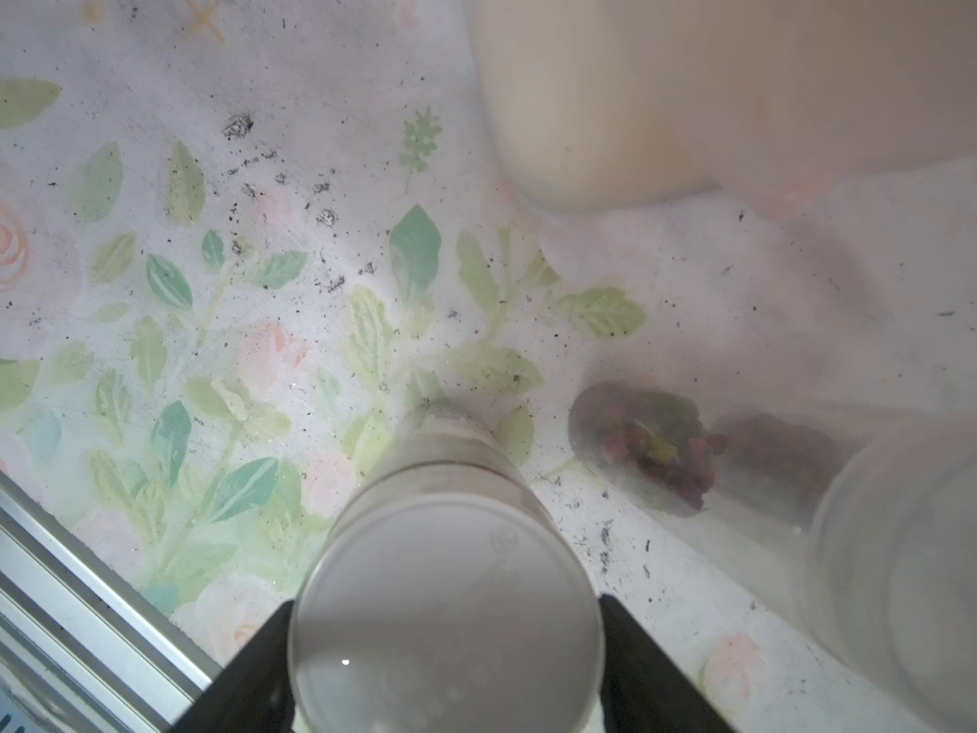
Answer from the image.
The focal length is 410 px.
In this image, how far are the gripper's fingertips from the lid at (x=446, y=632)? That's about 1.3 cm.
